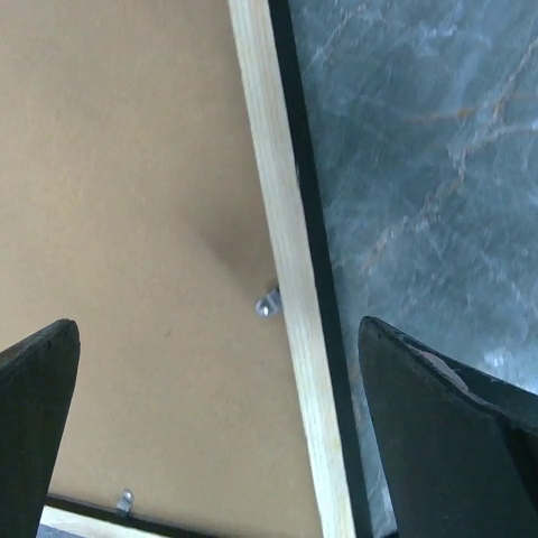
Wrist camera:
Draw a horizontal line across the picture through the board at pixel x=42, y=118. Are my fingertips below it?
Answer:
yes
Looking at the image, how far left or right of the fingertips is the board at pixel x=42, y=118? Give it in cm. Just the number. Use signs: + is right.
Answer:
-8.4
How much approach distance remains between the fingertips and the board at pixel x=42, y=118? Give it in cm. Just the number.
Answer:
12.4
